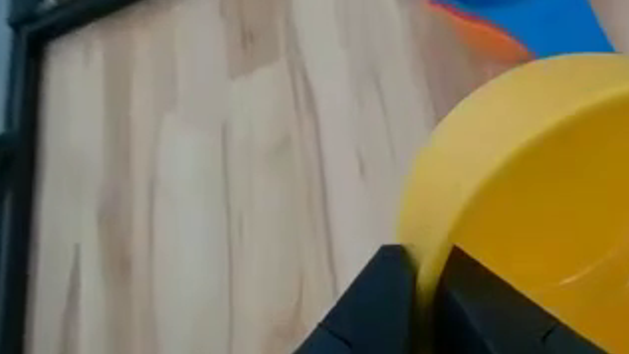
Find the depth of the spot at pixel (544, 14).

About 30.7 cm from the camera.

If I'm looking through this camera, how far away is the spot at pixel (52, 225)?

Close to 51.3 cm.

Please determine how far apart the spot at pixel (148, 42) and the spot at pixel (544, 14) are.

Roughly 33.9 cm in a straight line.

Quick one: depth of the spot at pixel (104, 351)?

About 44.8 cm.

